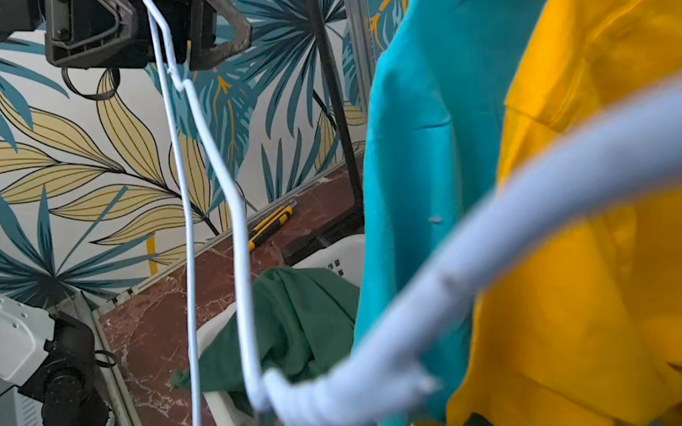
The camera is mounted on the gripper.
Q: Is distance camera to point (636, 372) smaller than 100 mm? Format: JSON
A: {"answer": false}
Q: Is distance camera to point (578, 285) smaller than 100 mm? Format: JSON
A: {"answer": false}
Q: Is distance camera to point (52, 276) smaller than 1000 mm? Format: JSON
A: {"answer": true}
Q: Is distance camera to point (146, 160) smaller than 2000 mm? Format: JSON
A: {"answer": true}
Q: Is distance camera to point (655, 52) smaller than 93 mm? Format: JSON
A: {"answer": false}
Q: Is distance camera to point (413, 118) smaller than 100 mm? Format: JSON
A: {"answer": false}
